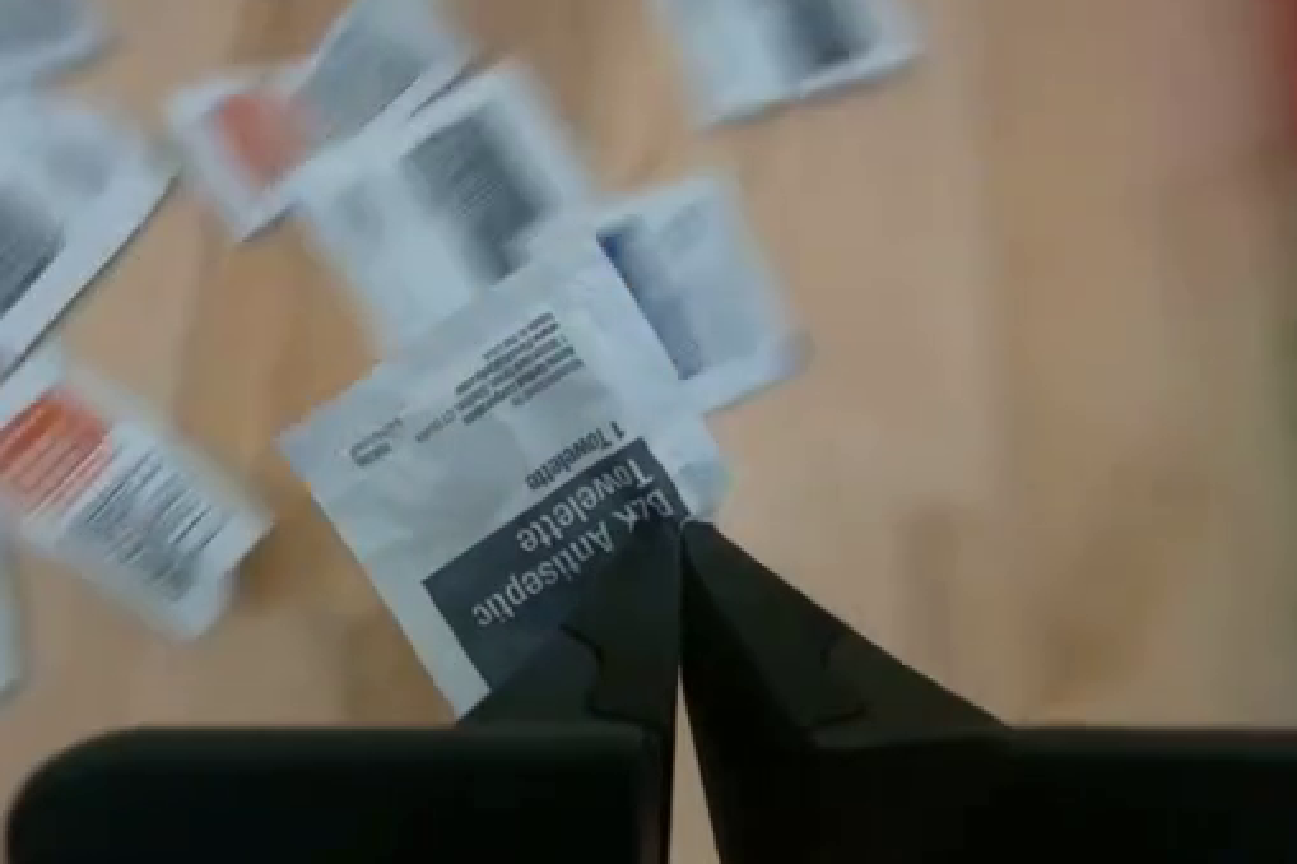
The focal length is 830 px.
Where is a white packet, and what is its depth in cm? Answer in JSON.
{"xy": [113, 495], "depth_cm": 15.8}
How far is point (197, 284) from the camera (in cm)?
16.8
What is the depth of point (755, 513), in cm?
17.4
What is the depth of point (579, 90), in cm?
18.8
